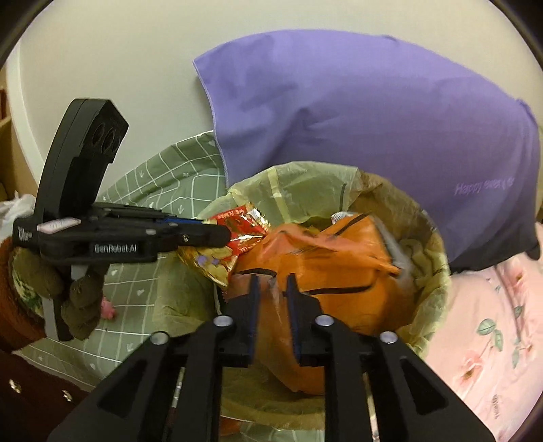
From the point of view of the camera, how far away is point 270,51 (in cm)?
23.0

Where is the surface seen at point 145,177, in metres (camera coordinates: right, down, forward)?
(-0.263, -0.106, 0.372)

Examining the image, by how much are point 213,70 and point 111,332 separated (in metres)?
0.450

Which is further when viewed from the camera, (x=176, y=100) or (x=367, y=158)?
(x=176, y=100)

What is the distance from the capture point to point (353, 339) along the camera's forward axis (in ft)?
0.210

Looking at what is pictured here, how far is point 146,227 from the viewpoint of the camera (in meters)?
0.109

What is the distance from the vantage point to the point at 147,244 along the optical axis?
0.103 metres

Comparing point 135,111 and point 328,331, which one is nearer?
point 328,331

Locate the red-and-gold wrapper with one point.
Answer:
(238, 231)

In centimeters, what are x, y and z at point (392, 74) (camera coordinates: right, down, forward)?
(17.8, -22.5, 20.5)

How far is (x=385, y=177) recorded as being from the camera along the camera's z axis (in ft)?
0.917

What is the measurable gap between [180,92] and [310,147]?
27.7cm

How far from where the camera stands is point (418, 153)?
256mm

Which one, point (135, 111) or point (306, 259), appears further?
point (135, 111)

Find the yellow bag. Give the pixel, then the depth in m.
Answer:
[305, 184], 0.207 m

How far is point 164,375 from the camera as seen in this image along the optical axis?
50mm

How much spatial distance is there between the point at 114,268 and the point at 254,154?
350mm

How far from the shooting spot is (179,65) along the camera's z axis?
272mm

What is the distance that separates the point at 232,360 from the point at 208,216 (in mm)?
170
